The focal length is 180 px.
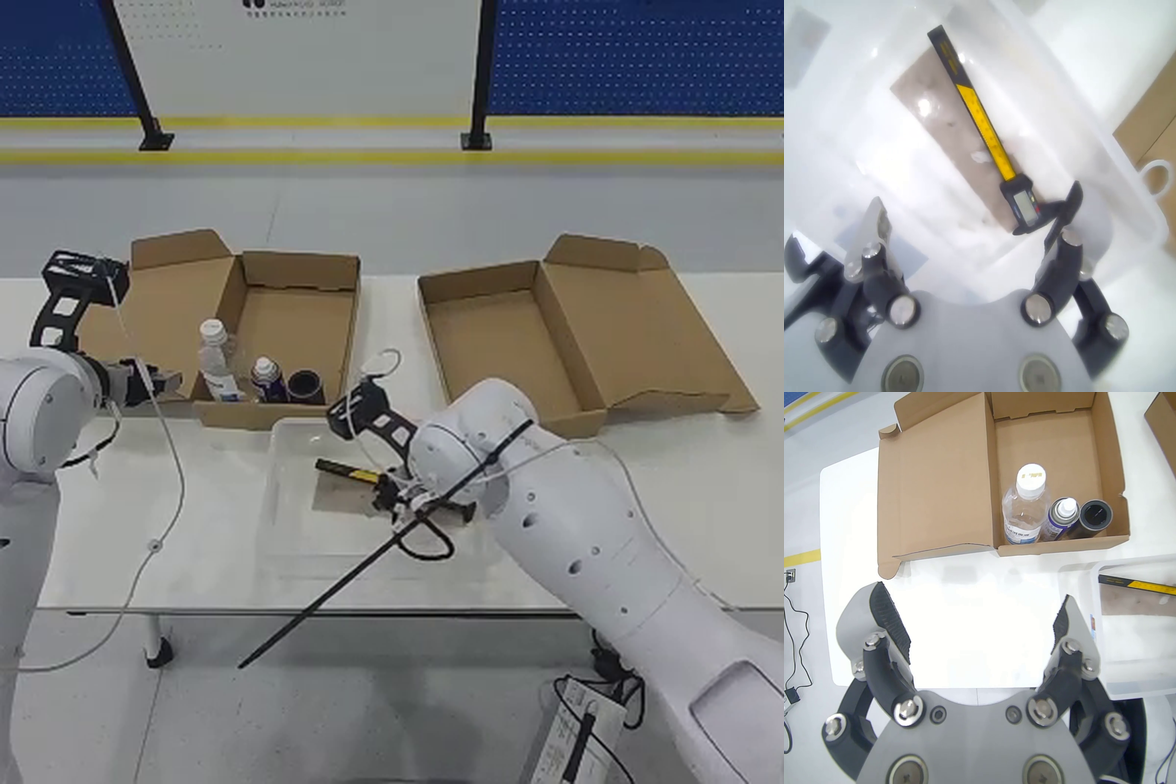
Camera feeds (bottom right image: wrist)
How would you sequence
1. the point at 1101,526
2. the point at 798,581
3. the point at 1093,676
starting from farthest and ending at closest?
the point at 798,581 → the point at 1101,526 → the point at 1093,676

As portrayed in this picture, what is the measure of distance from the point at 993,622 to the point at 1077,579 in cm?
18.7

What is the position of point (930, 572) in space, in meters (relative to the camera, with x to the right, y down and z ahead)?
(-0.111, -0.035, 0.399)

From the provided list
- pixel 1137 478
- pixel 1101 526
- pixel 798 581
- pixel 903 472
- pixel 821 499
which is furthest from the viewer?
pixel 798 581

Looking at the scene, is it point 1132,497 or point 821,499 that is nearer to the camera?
point 1132,497

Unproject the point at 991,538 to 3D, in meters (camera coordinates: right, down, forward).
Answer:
(0.019, -0.084, 0.306)

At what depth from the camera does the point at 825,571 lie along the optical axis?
45.6 cm

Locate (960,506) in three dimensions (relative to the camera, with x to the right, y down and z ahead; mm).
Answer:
(-36, -151, 331)

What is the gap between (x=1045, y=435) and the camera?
35.3cm

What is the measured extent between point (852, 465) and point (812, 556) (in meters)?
1.430

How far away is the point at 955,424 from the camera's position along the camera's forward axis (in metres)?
0.339

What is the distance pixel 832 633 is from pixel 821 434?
7.041 feet

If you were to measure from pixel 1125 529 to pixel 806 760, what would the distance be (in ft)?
8.828

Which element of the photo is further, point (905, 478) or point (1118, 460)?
point (905, 478)

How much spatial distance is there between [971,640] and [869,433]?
1900mm

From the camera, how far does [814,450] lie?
1.484m

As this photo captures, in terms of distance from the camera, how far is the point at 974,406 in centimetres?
32.3

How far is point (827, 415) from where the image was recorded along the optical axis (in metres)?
1.496

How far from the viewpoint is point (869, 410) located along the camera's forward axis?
1.383 m

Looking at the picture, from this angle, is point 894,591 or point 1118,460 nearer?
point 1118,460

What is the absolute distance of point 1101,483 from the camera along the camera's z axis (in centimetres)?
33.0

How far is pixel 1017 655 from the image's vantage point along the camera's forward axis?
0.358 meters

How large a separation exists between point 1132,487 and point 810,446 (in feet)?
8.157
